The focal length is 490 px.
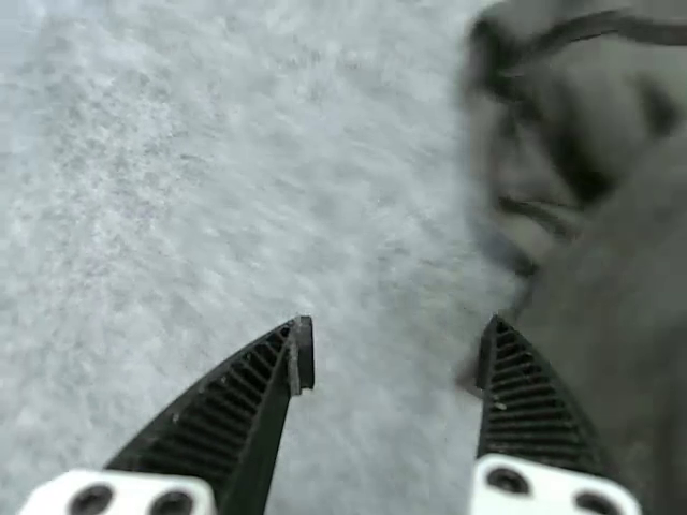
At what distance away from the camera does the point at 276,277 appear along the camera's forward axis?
0.544 ft

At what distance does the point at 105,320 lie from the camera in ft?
0.549

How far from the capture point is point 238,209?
16.2 cm

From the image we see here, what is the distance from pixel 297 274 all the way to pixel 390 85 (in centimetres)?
6.8

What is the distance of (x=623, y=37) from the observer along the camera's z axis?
0.478ft

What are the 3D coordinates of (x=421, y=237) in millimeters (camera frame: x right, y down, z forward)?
(31, -5, 165)

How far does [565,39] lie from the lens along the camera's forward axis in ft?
0.478

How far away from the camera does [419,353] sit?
174 mm

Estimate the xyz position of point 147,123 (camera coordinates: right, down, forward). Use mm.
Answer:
(-58, -41, 156)

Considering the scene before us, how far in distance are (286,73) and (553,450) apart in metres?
0.126

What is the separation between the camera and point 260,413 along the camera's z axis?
0.093 m

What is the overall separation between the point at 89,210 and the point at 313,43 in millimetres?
90

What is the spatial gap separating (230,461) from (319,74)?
11.7 cm

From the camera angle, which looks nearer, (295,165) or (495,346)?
(495,346)

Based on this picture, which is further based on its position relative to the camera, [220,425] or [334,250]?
[334,250]

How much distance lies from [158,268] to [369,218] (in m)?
0.073

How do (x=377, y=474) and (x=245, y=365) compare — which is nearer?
(x=245, y=365)

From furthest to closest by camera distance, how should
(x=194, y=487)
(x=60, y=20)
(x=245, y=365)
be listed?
1. (x=60, y=20)
2. (x=245, y=365)
3. (x=194, y=487)

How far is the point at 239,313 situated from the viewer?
168 mm

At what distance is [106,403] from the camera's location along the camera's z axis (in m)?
0.173

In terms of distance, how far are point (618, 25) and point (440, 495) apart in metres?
0.171

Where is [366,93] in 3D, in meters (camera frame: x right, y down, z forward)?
(0.012, -0.050, 0.156)

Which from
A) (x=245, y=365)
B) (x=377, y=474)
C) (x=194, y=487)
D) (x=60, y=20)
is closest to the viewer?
(x=194, y=487)
